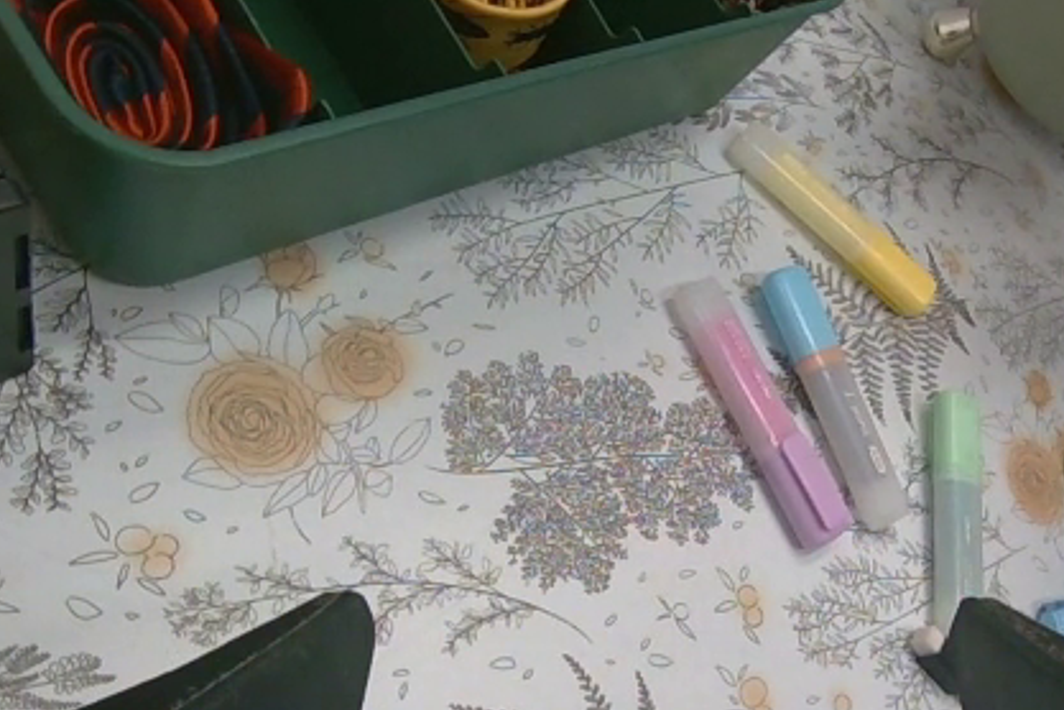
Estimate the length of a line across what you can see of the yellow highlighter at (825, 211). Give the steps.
Real size: about 11.7 cm
Edge pixels: (741, 136), (929, 305)
Apparent size = sqrt((929 - 741)^2 + (305 - 136)^2) = 253 px
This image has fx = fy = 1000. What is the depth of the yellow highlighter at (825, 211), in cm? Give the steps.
Distance = focal length * real size / apparent size = 1000 * 11.7 / 253 = 46.2 cm
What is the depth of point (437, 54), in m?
0.314
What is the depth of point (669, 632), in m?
0.364
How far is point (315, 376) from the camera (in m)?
0.322
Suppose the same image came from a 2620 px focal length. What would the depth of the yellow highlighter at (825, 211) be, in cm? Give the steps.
Distance = focal length * real size / apparent size = 2620 * 11.7 / 253 = 121.2 cm
